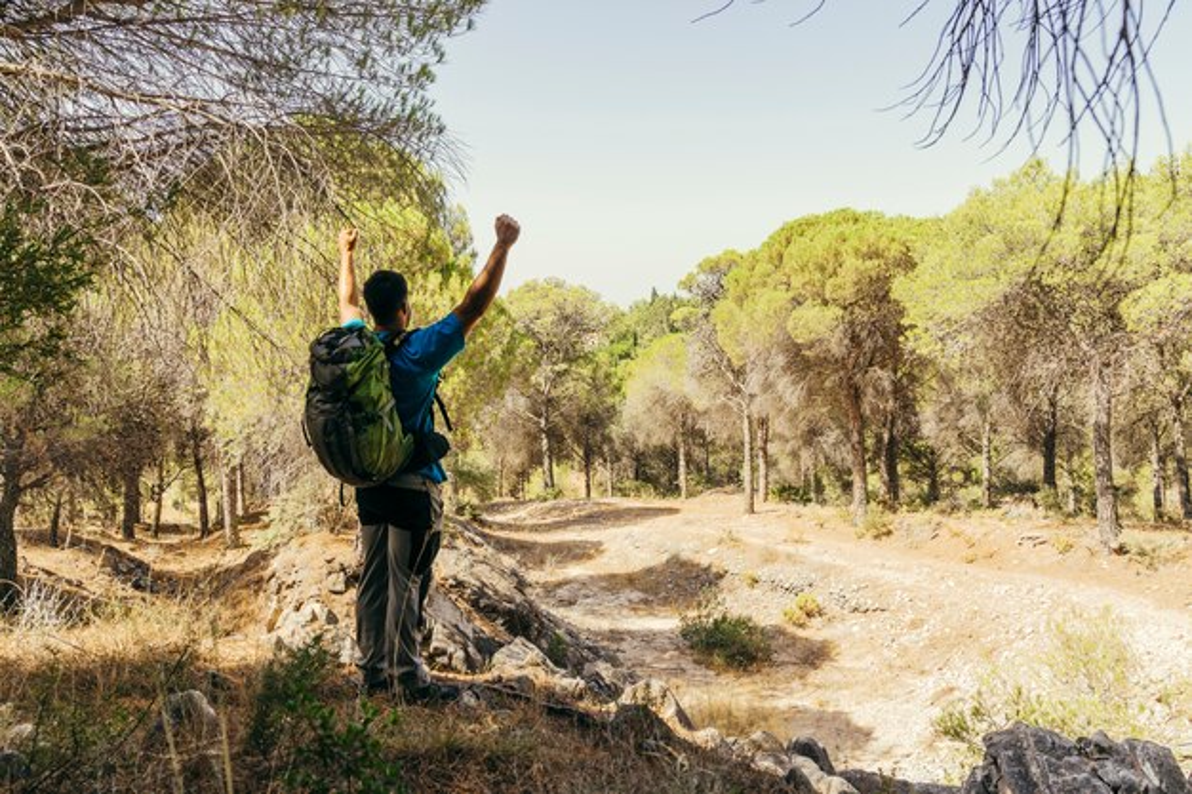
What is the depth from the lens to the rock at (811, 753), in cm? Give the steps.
Edges: (786, 745), (835, 771)
Actual size across the view ≈ 39.8 cm
Size in pixels = √((835 − 786)² + (771 − 745)²) = 55 px
Focal length ≈ 740 px
Distance from the camera = focal length × actual size / size in pixels = 740 × 39.8 / 55 = 535.5 cm
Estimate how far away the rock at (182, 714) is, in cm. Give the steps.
Edges: (155, 720), (219, 720)
Actual size across the view ≈ 25.1 cm
Size in pixels = 219 − 155 = 64 px
Distance from the camera = focal length × actual size / size in pixels = 740 × 25.1 / 64 = 290.2 cm
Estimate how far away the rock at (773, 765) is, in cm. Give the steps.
Edges: (754, 757), (790, 770)
Actual size across the view ≈ 22.7 cm
Size in pixels = √((790 − 754)² + (770 − 757)²) = 38 px
Distance from the camera = focal length × actual size / size in pixels = 740 × 22.7 / 38 = 442.1 cm
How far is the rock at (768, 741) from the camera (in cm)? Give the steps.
Edges: (748, 736), (785, 747)
Actual size across the view ≈ 27.9 cm
Size in pixels = √((785 − 748)² + (747 − 736)²) = 39 px
Distance from the camera = focal length × actual size / size in pixels = 740 × 27.9 / 39 = 529.4 cm
